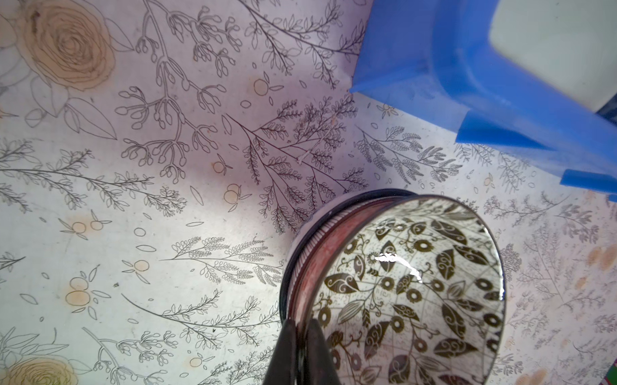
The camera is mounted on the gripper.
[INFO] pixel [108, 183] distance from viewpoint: 13.2 cm
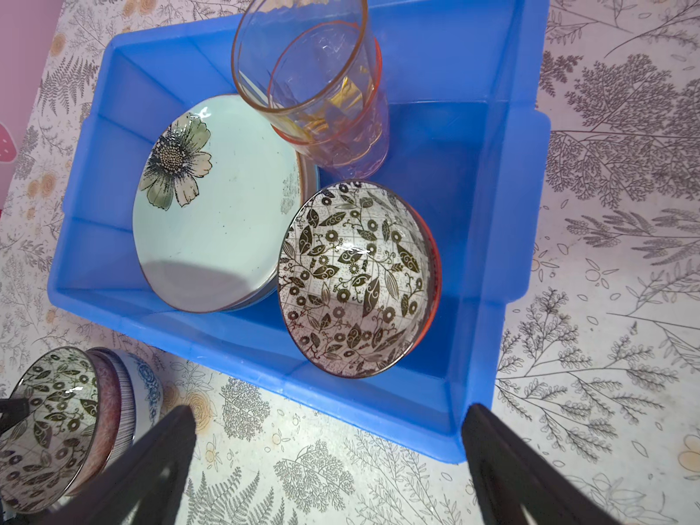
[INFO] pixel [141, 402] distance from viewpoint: 27.0 cm
